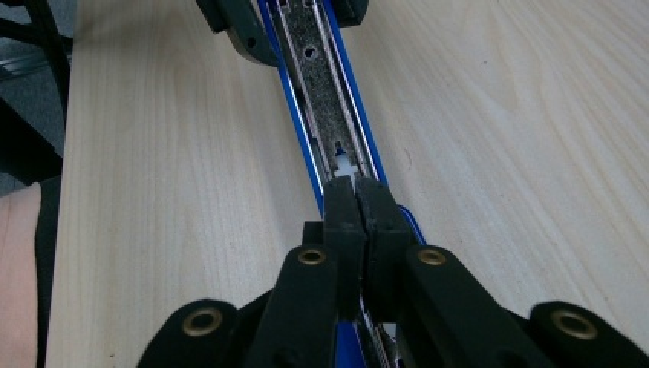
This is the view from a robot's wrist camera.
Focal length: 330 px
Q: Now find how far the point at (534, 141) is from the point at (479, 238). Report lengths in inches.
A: 2.3
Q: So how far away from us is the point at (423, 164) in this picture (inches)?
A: 6.3
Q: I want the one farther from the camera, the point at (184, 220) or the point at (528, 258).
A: point at (184, 220)
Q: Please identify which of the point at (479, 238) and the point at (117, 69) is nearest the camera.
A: point at (479, 238)
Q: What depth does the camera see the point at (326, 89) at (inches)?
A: 4.1
